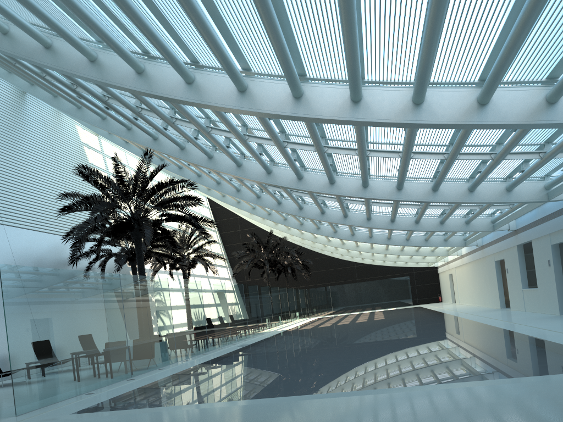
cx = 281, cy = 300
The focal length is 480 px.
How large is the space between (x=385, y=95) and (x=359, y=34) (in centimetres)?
137

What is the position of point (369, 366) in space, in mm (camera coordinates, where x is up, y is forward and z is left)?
(-1307, 9394, -1729)

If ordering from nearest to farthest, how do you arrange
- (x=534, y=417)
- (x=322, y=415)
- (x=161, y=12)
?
(x=534, y=417) → (x=322, y=415) → (x=161, y=12)

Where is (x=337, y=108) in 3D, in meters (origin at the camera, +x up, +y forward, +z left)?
(3.08, 7.70, -0.91)

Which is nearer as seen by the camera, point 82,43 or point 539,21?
point 82,43

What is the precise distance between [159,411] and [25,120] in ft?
66.7

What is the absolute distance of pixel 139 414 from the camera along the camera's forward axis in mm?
7069

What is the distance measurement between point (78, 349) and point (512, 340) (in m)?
9.47

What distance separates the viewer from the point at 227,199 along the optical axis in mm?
27141

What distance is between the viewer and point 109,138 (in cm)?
2189

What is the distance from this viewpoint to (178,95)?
8.23 m

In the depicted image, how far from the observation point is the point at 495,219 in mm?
18063

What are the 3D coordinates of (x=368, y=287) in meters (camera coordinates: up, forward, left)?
(1.17, 42.85, -7.74)

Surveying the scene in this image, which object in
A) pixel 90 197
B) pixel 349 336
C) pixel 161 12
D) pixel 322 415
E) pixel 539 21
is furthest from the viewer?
pixel 539 21

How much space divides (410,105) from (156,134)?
9.72 m

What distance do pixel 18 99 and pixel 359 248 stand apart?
67.7 feet

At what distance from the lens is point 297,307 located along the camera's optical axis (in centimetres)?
3819

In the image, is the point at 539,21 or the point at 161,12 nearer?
the point at 161,12

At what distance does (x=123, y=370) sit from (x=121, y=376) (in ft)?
0.64

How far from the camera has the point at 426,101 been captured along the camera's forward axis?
743 cm

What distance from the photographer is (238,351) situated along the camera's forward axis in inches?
661

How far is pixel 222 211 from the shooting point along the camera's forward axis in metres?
46.8

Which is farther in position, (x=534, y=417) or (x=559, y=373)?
(x=559, y=373)
